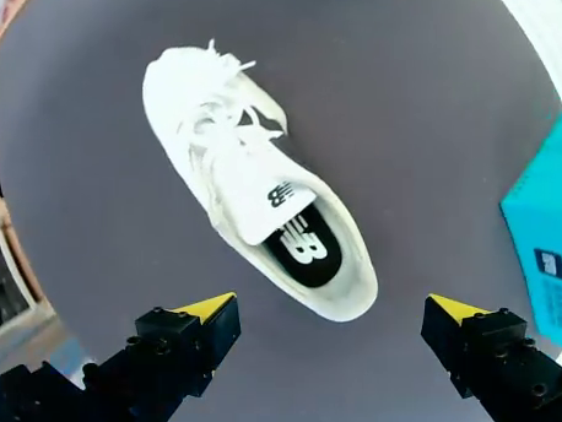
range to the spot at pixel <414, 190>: 26 cm
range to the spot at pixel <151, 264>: 27 cm
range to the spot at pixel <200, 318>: 9 cm
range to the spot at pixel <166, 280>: 27 cm
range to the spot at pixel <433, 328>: 9 cm
